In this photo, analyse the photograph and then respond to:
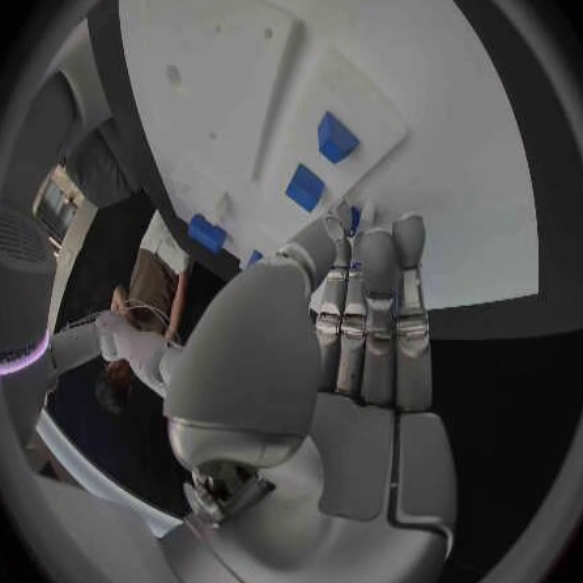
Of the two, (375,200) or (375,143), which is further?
(375,200)

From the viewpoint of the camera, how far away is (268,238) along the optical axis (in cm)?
22.1

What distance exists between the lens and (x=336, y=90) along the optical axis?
62mm

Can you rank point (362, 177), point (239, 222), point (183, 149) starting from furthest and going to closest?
point (239, 222), point (183, 149), point (362, 177)

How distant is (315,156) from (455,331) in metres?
0.275

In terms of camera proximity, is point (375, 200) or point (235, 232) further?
point (235, 232)

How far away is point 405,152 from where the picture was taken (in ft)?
0.241

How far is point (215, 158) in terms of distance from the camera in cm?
14.0

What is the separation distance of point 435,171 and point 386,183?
0.032m

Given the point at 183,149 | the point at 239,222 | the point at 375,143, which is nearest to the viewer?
the point at 375,143

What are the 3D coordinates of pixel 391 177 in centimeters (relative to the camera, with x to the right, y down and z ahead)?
(6.1, -5.6, 9.0)

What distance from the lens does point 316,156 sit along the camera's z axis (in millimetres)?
97

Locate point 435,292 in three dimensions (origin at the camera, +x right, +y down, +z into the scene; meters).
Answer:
(0.148, 0.001, 0.147)

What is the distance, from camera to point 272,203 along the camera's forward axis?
16.2 centimetres

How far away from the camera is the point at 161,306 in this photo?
74.9cm

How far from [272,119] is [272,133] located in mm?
11

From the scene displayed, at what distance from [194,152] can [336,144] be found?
14.9 centimetres

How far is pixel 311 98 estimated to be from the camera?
70 mm

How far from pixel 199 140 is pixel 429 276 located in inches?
9.20

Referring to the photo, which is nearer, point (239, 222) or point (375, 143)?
point (375, 143)

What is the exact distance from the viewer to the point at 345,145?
72 mm

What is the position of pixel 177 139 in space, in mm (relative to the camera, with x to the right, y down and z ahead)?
(-116, -121, 133)

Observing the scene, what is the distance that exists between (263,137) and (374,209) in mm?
87
